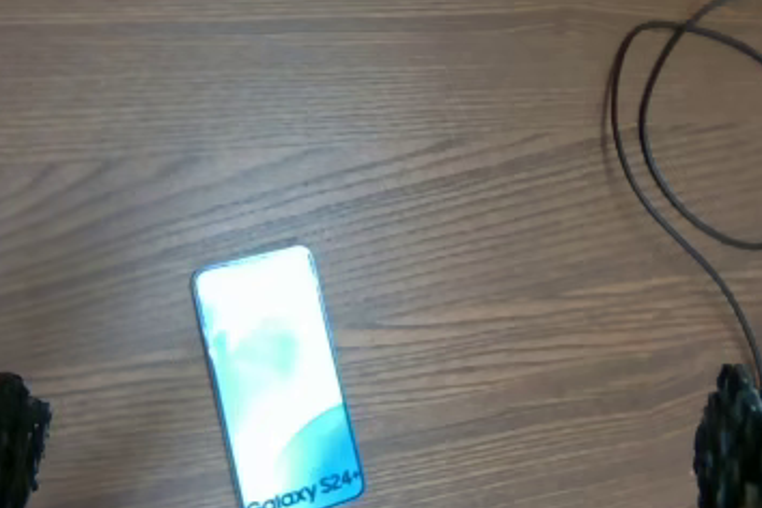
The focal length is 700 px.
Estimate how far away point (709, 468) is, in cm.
9.9
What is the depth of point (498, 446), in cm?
47.0
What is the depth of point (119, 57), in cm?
44.8
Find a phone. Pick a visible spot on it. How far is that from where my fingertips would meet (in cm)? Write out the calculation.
Where the fingertips would meet: at (371, 414), depth ≈ 9.5 cm
Phone: at (259, 302), depth ≈ 43.4 cm
Forward = object depth − fingertip depth = 43.4 − 9.5 = 33.9 cm
Right of the fingertips ≈ -7.3 cm
Down from the fingertips ≈ 5.0 cm
Total distance = √(forward² + right² + down²) = √(33.9² + (-7.3)² + 5.0²) = 35.0 cm
